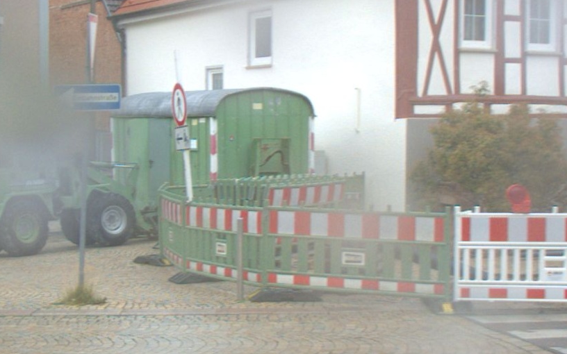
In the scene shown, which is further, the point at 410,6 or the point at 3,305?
the point at 410,6

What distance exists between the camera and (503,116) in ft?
65.4

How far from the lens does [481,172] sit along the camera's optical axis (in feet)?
64.3

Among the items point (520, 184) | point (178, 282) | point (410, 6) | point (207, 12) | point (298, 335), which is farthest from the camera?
point (207, 12)

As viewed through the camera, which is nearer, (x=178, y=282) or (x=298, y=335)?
(x=298, y=335)

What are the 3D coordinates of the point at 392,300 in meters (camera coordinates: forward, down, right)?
(12.71, 1.31, 1.20)

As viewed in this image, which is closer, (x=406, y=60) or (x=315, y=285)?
(x=315, y=285)

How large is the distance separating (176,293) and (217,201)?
10.3ft

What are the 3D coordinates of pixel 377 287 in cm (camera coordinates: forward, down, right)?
(1278, 118, 105)

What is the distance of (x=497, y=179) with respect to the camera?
19.5 metres

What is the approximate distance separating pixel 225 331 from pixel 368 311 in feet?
6.70

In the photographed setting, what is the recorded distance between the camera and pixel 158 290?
14.3 meters

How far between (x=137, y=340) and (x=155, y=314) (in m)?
1.59

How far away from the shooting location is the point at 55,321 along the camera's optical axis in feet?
40.0

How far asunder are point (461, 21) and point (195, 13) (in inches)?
314

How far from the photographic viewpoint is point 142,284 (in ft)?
48.8

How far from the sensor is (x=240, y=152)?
67.7ft

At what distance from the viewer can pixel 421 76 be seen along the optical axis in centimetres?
2134

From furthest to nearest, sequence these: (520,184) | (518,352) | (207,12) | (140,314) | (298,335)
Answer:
(207,12), (520,184), (140,314), (298,335), (518,352)

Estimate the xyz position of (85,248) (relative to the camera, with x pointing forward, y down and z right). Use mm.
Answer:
(21367, 1310, -3811)

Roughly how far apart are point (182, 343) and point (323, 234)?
9.25 ft

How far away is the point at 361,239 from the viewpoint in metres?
12.8

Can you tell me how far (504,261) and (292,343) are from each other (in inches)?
299
